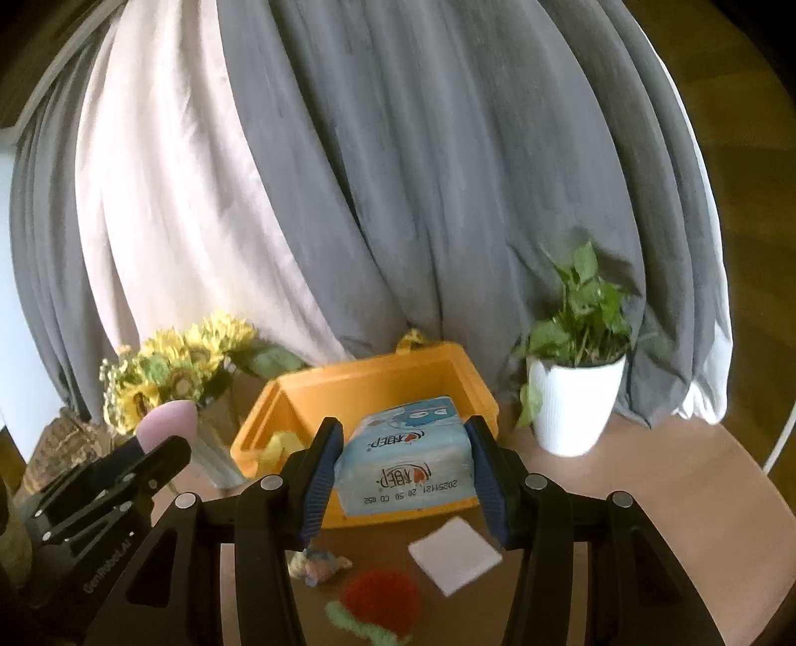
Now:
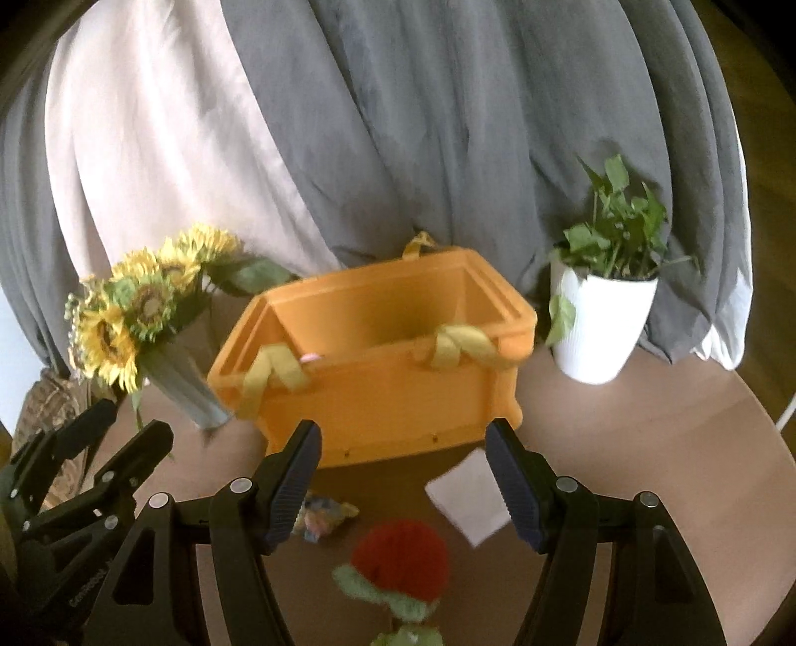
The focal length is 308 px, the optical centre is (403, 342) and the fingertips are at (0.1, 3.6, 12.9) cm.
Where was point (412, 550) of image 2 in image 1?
[390, 593]
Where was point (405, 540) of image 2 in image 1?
[384, 584]
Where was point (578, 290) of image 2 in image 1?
[546, 379]
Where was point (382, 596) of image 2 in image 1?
[361, 627]
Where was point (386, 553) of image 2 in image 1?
[367, 593]
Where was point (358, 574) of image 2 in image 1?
[344, 609]
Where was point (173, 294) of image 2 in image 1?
[202, 379]
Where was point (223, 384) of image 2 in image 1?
[243, 457]
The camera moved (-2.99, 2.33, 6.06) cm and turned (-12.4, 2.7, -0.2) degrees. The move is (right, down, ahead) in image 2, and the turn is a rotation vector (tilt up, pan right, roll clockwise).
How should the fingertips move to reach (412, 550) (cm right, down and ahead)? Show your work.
In image 1: (390, 593)
Lens distortion: too large to triangulate
Estimated depth ≈ 17.5 cm
Right of the camera ≈ 0.6 cm
Down from the camera ≈ 14.3 cm
From the fingertips = (right, down, depth) - fingertips = (0.6, 14.3, 17.5) - (0.1, 3.6, 12.9) = (0.5, 10.7, 4.6) cm
Between the fingers? no
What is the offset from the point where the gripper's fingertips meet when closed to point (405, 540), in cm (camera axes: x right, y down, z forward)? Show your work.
In image 1: (384, 584)
Lens distortion: too large to triangulate
Estimated depth ≈ 18.2 cm
Right of the camera ≈ 0.2 cm
Down from the camera ≈ 13.9 cm
From the fingertips = (right, down, depth) - fingertips = (0.2, 13.9, 18.2) - (0.1, 3.6, 12.9) = (0.1, 10.3, 5.3) cm
Between the fingers? no
